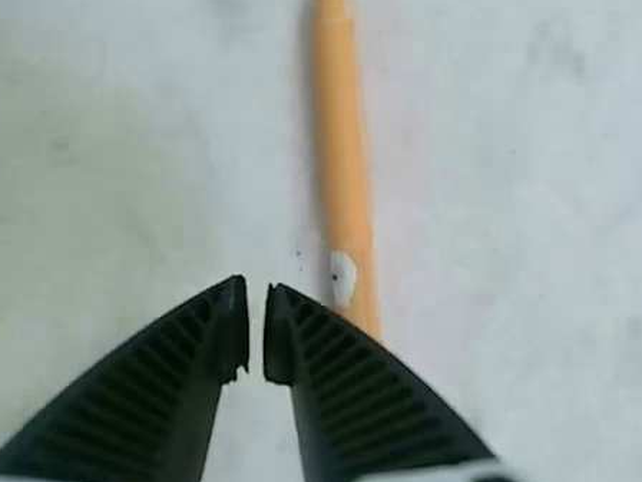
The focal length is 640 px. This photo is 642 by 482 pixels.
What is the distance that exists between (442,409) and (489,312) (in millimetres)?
89

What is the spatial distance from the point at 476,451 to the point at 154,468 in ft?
0.139

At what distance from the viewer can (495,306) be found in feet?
0.595

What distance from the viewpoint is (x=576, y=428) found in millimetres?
184

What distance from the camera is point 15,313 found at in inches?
6.80

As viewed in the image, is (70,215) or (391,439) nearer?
(391,439)

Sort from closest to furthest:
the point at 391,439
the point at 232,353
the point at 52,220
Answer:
the point at 391,439
the point at 232,353
the point at 52,220

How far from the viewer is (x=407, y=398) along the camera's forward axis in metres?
0.100

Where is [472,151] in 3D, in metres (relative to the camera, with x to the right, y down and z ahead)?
(0.042, -0.025, 0.180)

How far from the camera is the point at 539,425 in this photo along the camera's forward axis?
183mm

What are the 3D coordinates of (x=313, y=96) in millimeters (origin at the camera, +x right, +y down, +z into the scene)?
(-2, -40, 176)

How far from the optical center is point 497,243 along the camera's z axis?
0.181 metres

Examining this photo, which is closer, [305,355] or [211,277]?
[305,355]

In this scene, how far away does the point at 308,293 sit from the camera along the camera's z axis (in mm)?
178

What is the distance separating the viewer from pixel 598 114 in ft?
0.596

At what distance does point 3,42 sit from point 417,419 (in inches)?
5.83

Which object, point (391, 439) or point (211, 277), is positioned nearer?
point (391, 439)

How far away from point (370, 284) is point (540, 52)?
80mm

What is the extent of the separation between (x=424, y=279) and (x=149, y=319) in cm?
7.6

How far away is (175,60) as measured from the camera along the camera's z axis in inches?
6.82

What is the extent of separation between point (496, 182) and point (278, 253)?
6.3cm

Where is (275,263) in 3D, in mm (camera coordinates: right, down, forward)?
(-12, 6, 177)

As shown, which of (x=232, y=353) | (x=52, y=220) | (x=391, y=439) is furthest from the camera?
(x=52, y=220)
